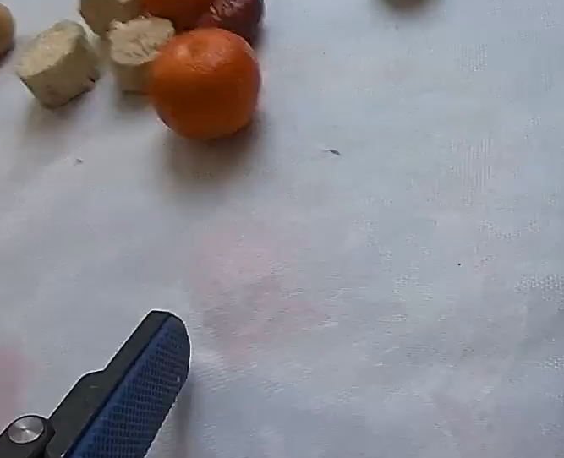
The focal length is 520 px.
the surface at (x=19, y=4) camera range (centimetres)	23.2
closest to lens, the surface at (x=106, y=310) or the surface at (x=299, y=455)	surface at (x=299, y=455)
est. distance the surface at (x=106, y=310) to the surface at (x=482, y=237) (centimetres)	10.2
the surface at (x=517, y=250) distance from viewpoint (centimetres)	12.1
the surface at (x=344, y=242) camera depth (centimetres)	13.3
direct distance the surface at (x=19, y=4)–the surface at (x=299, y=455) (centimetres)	24.8
